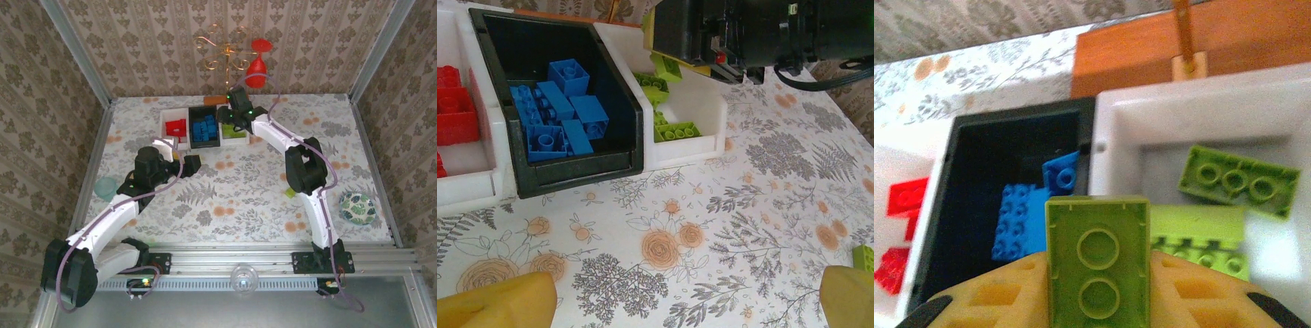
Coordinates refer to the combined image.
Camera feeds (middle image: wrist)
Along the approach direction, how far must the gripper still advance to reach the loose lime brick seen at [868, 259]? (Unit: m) 0.240 m.
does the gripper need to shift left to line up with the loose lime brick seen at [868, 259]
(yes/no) No.
